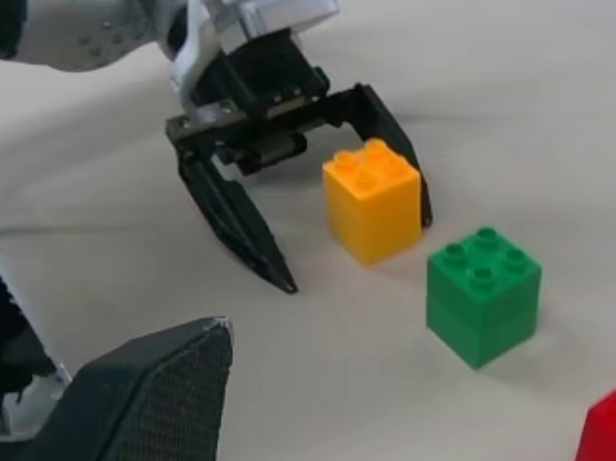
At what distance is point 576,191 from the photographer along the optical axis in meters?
0.35

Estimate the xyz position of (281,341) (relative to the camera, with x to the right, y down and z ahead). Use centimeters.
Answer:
(-0.9, 4.3, 29.4)

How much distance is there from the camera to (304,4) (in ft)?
1.00

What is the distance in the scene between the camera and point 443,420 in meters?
0.26

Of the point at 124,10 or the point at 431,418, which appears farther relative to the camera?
the point at 124,10

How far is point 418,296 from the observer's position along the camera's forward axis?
0.30 metres

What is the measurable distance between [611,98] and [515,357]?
20.2 cm

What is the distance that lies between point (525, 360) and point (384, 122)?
13.5 cm

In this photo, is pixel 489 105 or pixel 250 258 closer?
pixel 250 258

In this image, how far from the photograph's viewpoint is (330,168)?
0.32m

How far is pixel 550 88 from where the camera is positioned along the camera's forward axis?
423 mm

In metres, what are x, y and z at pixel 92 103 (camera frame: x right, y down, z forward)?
(-0.116, -0.069, 0.446)

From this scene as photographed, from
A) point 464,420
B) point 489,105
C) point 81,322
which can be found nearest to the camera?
point 464,420

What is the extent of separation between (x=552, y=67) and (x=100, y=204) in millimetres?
262

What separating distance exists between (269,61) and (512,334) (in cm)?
15.3

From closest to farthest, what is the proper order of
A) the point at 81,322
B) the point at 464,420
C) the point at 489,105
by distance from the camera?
the point at 464,420
the point at 81,322
the point at 489,105

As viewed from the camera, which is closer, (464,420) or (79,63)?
(464,420)

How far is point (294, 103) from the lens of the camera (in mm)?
340

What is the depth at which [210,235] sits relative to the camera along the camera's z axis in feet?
1.14

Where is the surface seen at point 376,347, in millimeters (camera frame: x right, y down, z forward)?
(26, 44, 286)

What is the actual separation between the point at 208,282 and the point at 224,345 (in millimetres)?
229

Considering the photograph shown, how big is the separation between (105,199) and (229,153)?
6.6 cm

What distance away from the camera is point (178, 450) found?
82 mm
